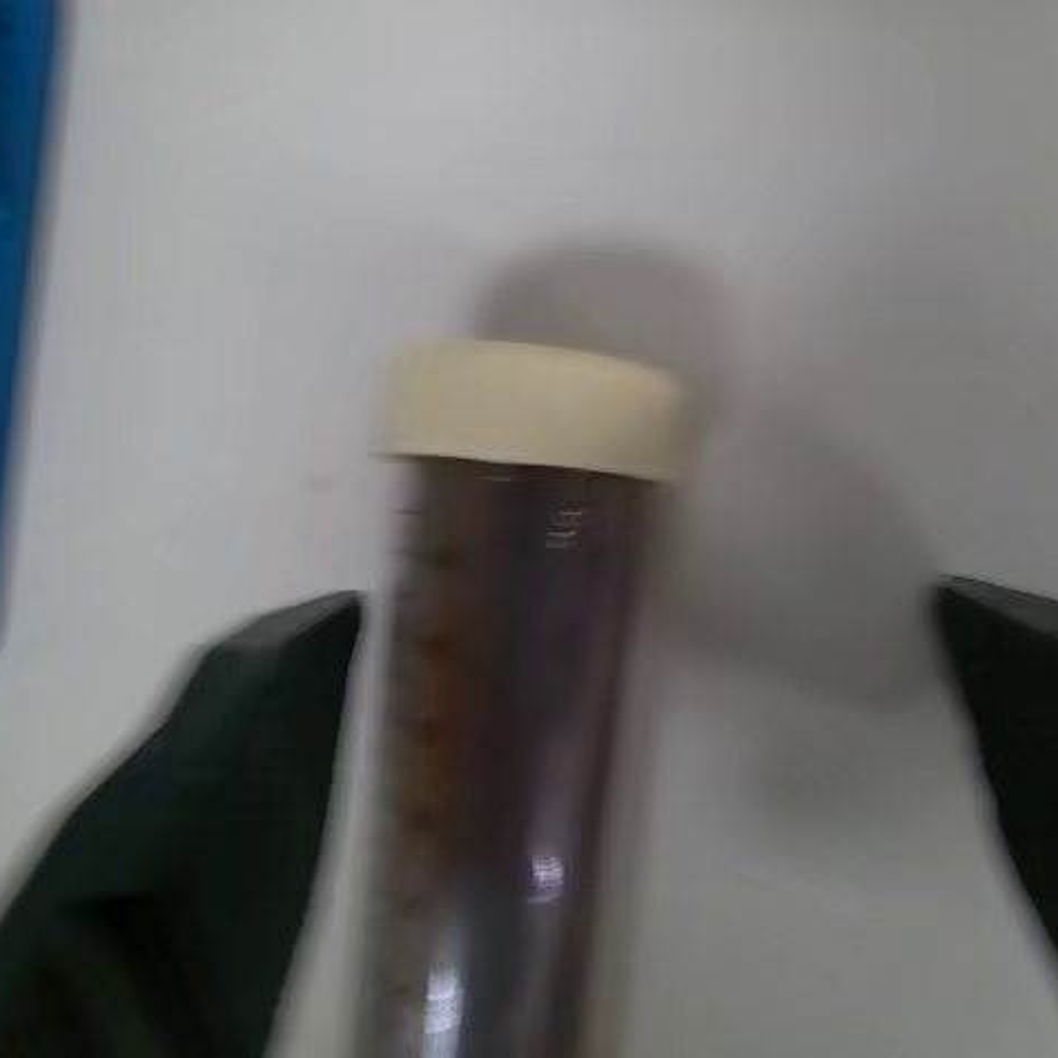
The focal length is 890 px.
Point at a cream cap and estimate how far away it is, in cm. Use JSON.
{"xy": [535, 404], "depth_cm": 9.0}
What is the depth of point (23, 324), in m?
0.137
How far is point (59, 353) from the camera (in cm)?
13.7
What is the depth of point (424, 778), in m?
0.097
